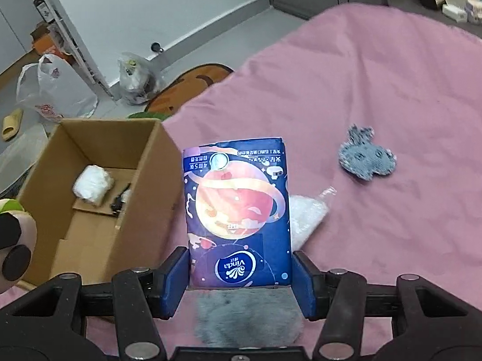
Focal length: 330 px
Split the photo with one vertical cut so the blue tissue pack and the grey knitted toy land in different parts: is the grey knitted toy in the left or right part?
right
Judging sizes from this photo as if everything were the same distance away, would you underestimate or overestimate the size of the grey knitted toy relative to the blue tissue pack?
underestimate
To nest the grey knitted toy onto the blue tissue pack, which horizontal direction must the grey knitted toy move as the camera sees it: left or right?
left
